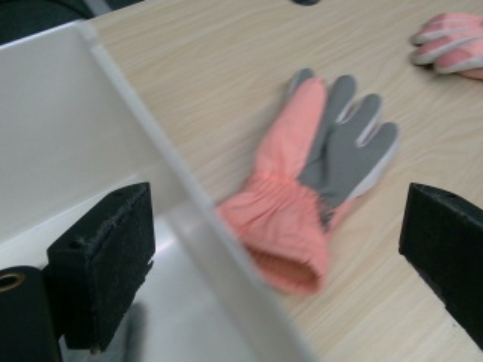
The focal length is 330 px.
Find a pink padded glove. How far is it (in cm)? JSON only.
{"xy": [325, 151], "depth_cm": 27.6}
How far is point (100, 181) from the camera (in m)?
0.26
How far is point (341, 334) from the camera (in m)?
0.24
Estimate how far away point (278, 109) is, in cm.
33.7
